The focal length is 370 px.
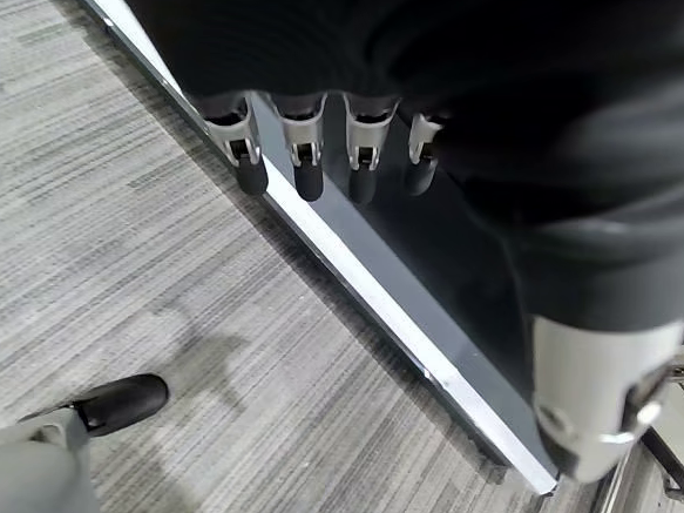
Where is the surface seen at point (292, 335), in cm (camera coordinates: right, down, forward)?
(-8.8, 14.1, 65.3)

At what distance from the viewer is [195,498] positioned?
521mm

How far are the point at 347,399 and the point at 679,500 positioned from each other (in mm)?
975

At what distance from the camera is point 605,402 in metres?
0.061

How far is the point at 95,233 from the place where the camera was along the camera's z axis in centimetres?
59.4

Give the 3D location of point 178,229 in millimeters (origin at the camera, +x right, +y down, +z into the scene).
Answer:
(-276, -45, 642)

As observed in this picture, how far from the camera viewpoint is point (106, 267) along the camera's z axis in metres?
0.582

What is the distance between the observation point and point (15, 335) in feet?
1.681

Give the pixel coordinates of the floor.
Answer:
[154, 329]

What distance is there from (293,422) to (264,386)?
77 mm

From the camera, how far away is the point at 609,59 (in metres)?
0.041

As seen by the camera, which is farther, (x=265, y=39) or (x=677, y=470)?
(x=677, y=470)

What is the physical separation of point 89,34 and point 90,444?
69.4cm

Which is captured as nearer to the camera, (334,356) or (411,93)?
(411,93)

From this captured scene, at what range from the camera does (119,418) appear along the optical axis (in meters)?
0.505

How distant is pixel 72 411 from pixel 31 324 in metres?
0.145

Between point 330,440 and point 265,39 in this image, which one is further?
point 330,440

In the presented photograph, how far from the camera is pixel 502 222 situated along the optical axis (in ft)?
0.195
